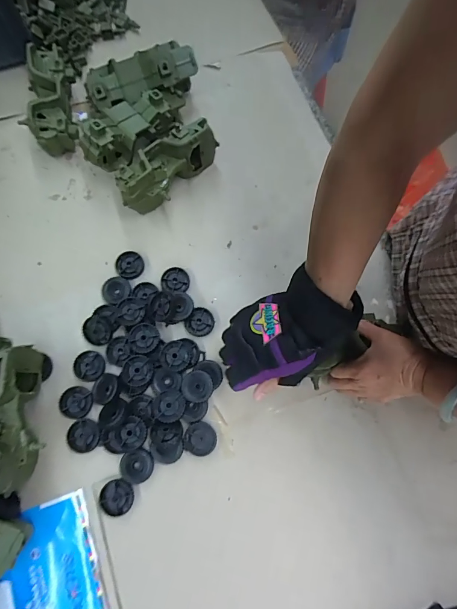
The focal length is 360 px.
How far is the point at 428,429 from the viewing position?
1.668 ft

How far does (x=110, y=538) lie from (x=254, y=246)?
45.8 centimetres

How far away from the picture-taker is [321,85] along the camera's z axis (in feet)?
3.83

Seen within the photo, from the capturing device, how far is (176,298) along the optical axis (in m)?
0.54

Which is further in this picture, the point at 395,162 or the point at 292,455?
the point at 292,455

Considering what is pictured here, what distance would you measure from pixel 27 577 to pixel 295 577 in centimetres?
34.1

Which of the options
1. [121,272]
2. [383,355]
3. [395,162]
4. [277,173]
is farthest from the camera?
[277,173]

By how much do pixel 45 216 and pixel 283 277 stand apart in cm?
41.4

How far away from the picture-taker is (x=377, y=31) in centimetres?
100.7

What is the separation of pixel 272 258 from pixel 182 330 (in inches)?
7.23

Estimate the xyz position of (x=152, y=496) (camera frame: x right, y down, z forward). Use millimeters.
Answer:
(-101, 255, 483)

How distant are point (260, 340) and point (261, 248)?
20.5 centimetres

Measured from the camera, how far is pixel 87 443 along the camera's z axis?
1.624 ft

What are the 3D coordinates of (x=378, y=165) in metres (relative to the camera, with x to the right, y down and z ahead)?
(0.111, -0.103, 0.268)

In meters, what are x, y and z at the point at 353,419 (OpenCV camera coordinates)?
(0.178, 0.163, 0.515)

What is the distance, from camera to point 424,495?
49.0 centimetres

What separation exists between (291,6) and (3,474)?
112.1 centimetres

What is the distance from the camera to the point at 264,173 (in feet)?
2.07

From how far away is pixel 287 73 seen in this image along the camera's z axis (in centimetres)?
68.2

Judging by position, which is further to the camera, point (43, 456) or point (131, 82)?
point (131, 82)

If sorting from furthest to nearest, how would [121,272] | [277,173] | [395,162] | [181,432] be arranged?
[277,173]
[121,272]
[181,432]
[395,162]

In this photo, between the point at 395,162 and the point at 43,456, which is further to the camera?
the point at 43,456

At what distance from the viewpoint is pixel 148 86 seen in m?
0.61
